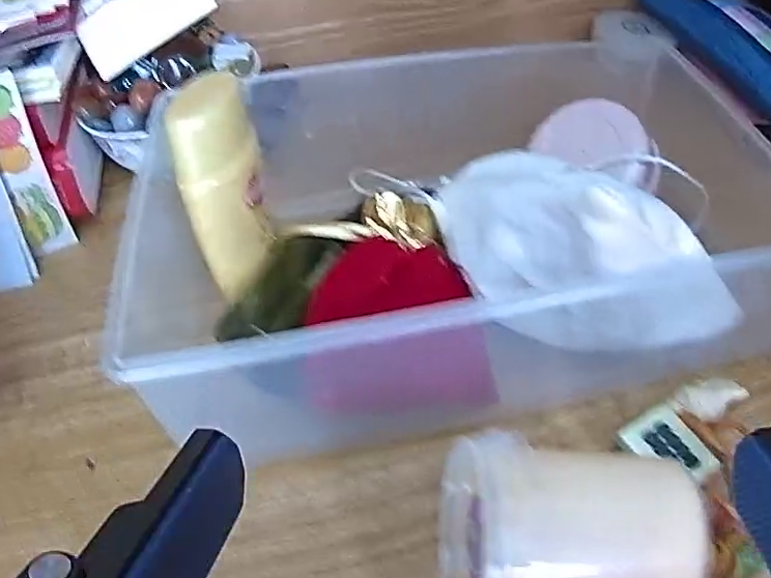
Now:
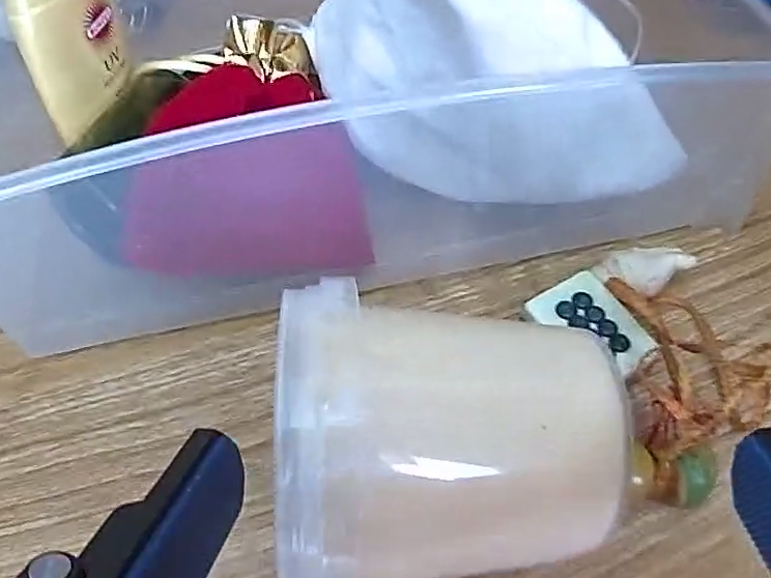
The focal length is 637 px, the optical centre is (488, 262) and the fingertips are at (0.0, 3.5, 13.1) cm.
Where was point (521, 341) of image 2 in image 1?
[630, 472]
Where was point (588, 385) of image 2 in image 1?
[678, 503]
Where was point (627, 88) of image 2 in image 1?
[704, 275]
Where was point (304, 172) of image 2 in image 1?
[452, 343]
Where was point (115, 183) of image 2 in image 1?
[306, 357]
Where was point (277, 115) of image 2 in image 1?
[441, 309]
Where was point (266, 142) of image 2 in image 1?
[434, 331]
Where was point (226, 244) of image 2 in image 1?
[387, 396]
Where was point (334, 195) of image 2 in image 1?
[479, 358]
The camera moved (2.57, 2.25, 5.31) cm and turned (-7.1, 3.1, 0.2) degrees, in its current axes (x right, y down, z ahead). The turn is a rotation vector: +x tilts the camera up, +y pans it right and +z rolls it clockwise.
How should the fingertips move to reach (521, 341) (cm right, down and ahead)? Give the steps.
Same point in image 1: (630, 472)
Lens distortion: too large to triangulate
Depth ≈ 12.5 cm
Right of the camera = (x − centre x) × depth / focal length = (521 − 488) × 12.5 / 637 = 0.6 cm
Down from the camera = (y − centre y) × depth / focal length = (341 − 262) × 12.5 / 637 = 1.6 cm
From the fingertips = (right, down, depth) − fingertips = (0.6, 1.6, 12.5) − (0.0, 3.5, 13.1) = (0.6, -1.9, -0.6) cm
Between the fingers? no
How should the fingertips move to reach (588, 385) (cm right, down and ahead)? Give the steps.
Same point in image 1: (678, 503)
Lens distortion: too large to triangulate
Depth ≈ 12.0 cm
Right of the camera = (x − centre x) × depth / focal length = (588 − 488) × 12.0 / 637 = 1.9 cm
Down from the camera = (y − centre y) × depth / focal length = (385 − 262) × 12.0 / 637 = 2.3 cm
From the fingertips = (right, down, depth) − fingertips = (1.9, 2.3, 12.0) − (0.0, 3.5, 13.1) = (1.9, -1.2, -1.1) cm
Between the fingers? maybe
